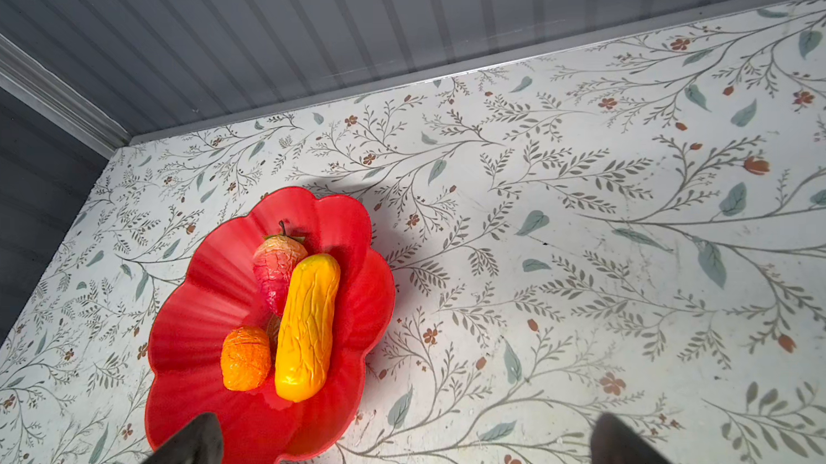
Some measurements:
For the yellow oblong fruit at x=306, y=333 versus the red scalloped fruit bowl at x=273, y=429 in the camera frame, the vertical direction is up.
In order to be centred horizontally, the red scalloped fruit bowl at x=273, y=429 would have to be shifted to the right.
